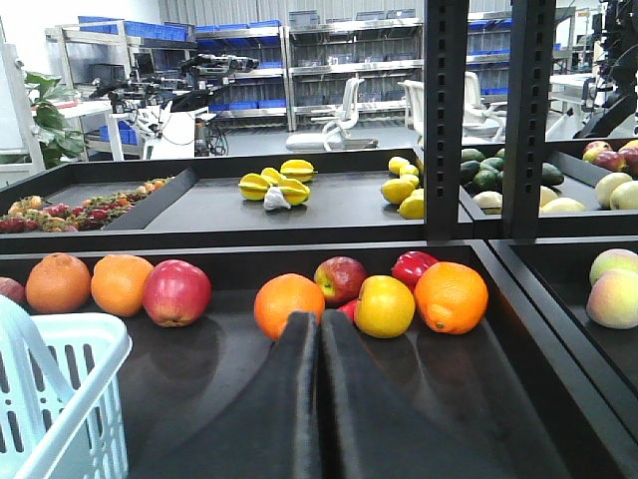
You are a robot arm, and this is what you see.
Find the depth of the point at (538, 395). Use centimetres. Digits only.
50.5

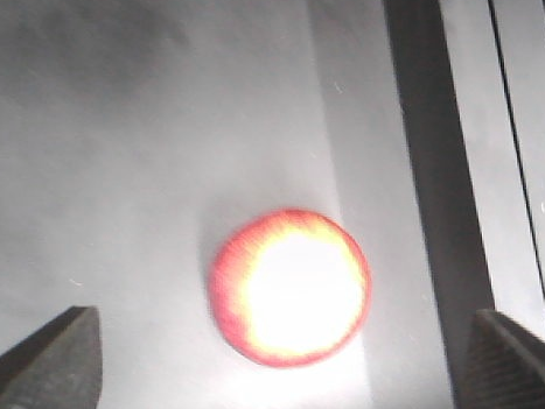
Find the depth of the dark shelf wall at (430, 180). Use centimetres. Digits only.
30.6

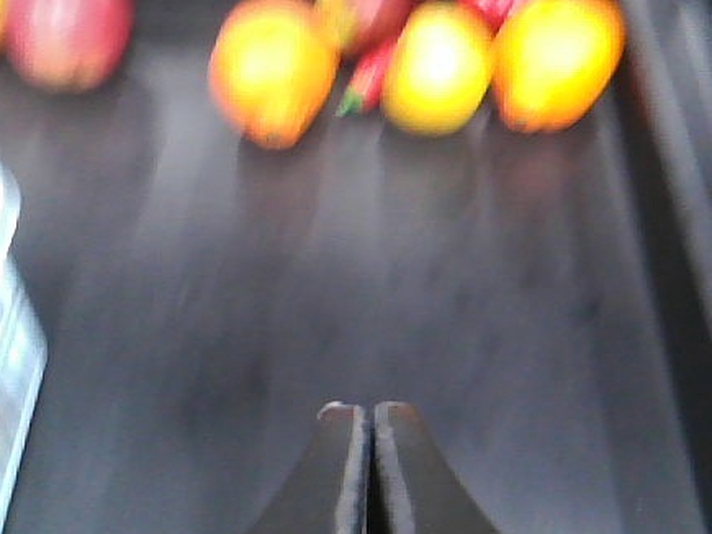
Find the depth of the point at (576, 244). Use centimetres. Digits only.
56.8

